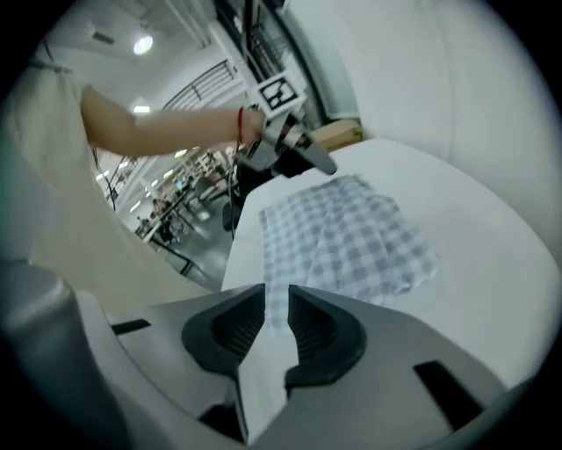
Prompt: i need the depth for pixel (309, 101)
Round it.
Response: 121 centimetres.

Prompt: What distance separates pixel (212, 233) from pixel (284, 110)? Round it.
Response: 255 centimetres.

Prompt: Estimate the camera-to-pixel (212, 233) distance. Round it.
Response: 237 centimetres.

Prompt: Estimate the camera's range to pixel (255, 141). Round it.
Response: 21 centimetres.

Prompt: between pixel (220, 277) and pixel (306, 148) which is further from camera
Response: Pixel (220, 277).

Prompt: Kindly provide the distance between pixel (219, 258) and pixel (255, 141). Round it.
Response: 184 centimetres.

